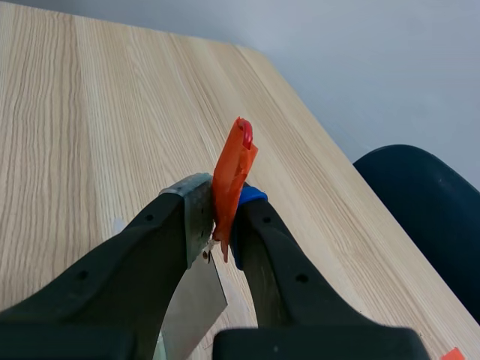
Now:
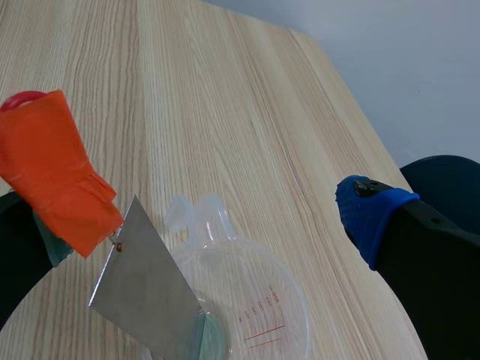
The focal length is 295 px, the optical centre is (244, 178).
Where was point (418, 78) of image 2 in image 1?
[362, 75]
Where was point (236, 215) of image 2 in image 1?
hidden
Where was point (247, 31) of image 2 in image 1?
[191, 52]
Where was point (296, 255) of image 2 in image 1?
hidden
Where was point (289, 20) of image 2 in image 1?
[233, 36]
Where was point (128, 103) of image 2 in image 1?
[72, 135]
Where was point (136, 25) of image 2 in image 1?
[76, 59]
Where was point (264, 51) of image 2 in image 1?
[210, 68]
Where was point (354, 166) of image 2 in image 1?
[307, 167]
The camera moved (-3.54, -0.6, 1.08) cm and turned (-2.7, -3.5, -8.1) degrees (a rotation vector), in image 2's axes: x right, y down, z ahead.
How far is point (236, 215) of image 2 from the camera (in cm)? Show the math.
Same point in image 1: hidden, so can't triangulate
Depth ~ 29.7 cm
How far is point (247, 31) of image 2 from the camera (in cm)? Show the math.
Same point in image 1: (191, 52)
Lens distortion: small
With the camera's turn undone = (191, 52) rotated by (2.7, 3.5, 8.1) degrees = (228, 31)
Disparity in x = 228 - 247 = -19 px
Pixels from centre = 228 - 244 = -16 px
Depth = (focal length * move right - pixels from centre * move ahead) / disparity = (295 * (-3.54) - (-16) * 1.08) / (-19) = (-1044.3 - (-17.28)) / (-19) = -1027.02 / (-19) = 54.1 cm
